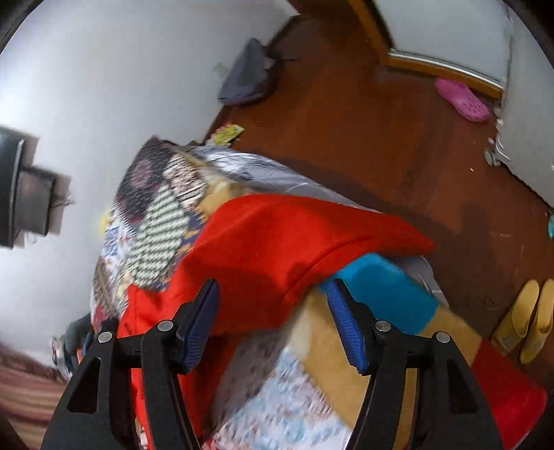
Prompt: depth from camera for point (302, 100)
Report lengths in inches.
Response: 37.1 inches from the camera.

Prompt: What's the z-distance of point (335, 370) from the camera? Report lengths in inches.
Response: Roughly 4.3 inches.

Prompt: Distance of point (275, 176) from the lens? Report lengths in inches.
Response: Roughly 18.0 inches.

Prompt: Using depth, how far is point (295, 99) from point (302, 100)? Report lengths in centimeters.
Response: Just about 5.0 centimeters.

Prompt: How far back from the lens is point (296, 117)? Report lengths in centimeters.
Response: Approximately 94.1 centimeters.

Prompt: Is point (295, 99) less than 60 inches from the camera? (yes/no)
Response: yes

